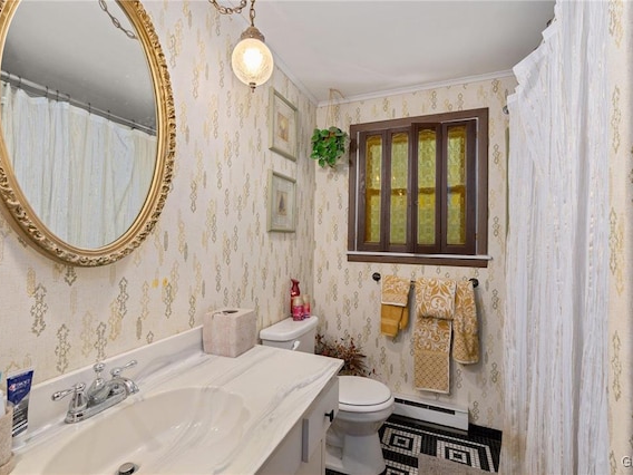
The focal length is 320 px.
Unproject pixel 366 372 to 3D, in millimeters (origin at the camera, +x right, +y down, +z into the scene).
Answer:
(374, 1030, 2458)

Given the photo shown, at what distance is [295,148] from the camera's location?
7.39 ft

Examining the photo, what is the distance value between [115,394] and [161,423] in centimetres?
16

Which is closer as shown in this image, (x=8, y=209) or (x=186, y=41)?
(x=8, y=209)

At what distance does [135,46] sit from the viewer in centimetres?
102

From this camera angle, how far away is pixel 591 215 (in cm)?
87

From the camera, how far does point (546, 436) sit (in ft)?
3.78

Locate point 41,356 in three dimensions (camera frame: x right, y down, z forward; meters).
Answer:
(-0.69, 0.30, 0.78)

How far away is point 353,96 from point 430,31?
837mm

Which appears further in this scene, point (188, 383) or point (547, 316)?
point (547, 316)

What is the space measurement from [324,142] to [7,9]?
1.86m

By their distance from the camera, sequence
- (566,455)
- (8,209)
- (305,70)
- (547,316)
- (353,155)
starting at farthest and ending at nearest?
(353,155) > (305,70) > (547,316) > (566,455) > (8,209)

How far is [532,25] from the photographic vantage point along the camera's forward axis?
1.70m

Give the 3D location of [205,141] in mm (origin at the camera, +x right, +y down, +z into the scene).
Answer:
(-481, -417, 1368)

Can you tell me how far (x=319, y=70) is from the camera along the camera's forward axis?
213cm

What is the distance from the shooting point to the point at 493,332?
2.17 metres

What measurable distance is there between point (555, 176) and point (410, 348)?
5.29 ft

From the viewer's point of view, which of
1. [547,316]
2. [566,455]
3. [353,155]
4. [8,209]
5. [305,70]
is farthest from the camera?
[353,155]

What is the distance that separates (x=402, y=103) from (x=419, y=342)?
1.75 meters

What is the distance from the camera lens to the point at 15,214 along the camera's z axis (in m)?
0.70

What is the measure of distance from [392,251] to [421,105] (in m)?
1.09

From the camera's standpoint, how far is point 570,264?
96 cm
